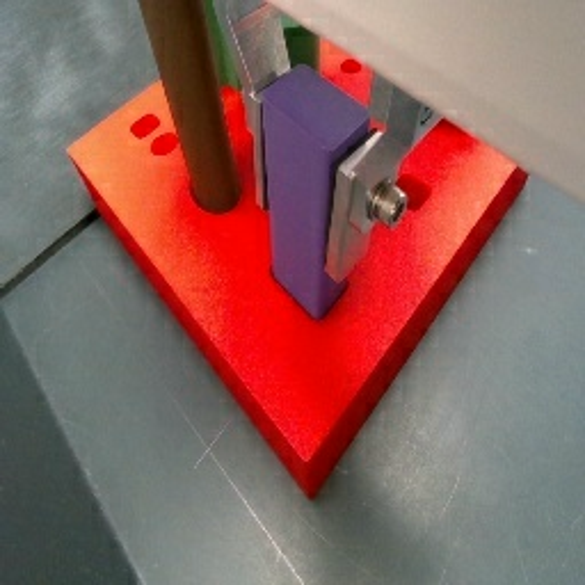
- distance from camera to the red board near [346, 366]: 16 centimetres
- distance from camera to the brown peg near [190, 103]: 17 centimetres
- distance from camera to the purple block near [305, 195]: 13 centimetres
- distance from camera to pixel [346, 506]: 18 centimetres
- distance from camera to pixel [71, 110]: 27 centimetres
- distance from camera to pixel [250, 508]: 18 centimetres
